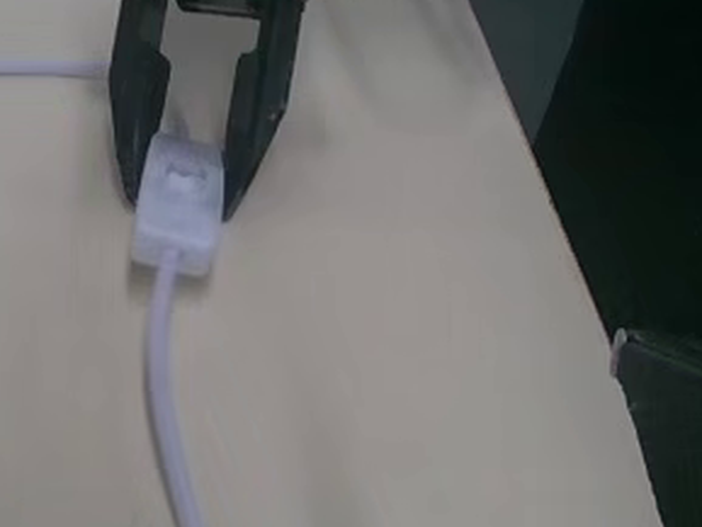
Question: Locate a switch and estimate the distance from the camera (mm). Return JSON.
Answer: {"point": [176, 214], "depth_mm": 282}

